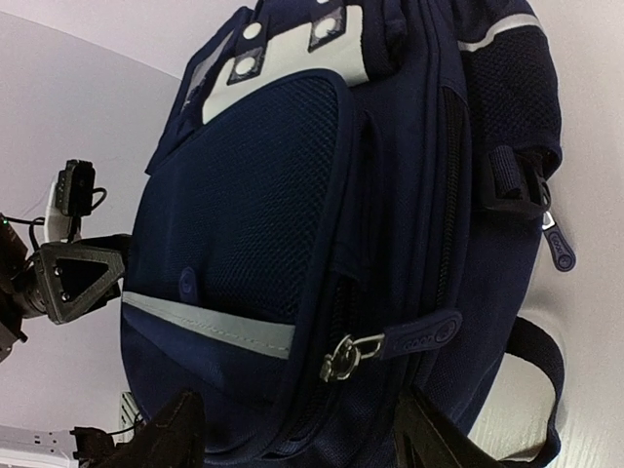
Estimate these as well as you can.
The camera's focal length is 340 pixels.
Not the pixel distance, the real one: how far is pixel (x=523, y=337) from pixel (x=132, y=290) (centimetres)? Don't use digits. Twenty-six centimetres.
Distance of pixel (x=53, y=330) from the lens (centimetres)? Don't use digits. Fifty-two centimetres.
Identify whichever of pixel (x=132, y=290) and pixel (x=105, y=136) lies farther from the camera. Pixel (x=105, y=136).
From pixel (x=92, y=445), how far is pixel (x=139, y=66) (centimetres)? Don't use digits. Seventy-eight centimetres.
Estimate the distance from the camera to pixel (x=92, y=445). I need it in centimetres. Don't use digits. Thirty-nine centimetres.
From the camera, how far is pixel (x=139, y=66) (centimetres)? Don't use digits. Sixty-six centimetres.
